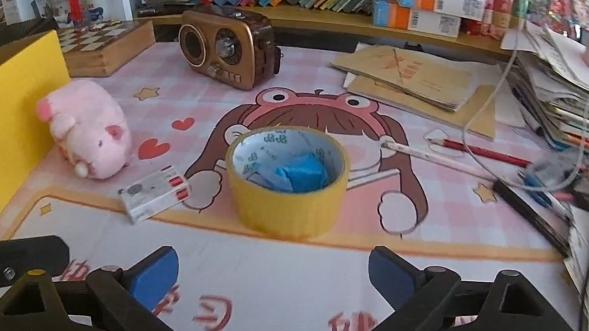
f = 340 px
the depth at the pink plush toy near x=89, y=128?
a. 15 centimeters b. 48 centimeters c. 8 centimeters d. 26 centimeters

d. 26 centimeters

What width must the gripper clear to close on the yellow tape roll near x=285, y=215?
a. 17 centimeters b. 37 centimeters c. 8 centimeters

c. 8 centimeters

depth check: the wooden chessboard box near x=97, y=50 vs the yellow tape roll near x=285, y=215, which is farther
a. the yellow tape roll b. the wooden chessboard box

b. the wooden chessboard box

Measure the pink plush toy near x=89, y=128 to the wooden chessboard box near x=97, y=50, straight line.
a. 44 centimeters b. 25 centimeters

b. 25 centimeters

